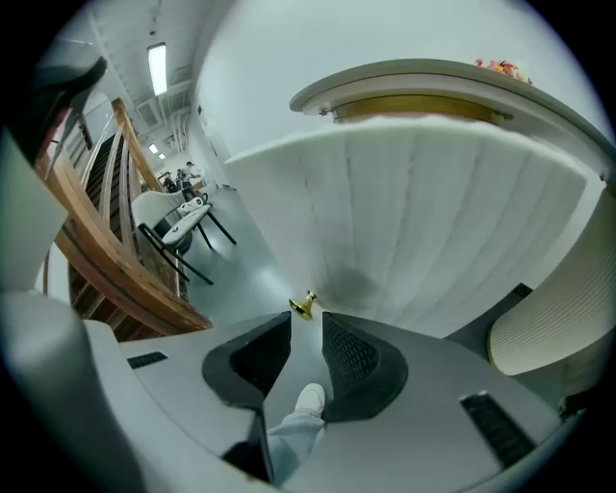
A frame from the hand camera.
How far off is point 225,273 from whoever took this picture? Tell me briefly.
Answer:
Depth: 1.001 m.
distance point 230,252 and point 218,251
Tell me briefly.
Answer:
~0.163 m
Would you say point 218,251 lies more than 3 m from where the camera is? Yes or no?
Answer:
No.
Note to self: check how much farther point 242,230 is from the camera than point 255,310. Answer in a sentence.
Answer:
My estimate is 0.677 m.
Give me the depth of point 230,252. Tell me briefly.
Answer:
1.185 m, roughly.
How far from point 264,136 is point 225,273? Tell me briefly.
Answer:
Straight line: 1.264 m.
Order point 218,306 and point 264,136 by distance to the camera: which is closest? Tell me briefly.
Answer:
Point 218,306, by the look of it.
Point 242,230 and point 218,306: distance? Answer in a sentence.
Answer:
The distance is about 0.833 m.
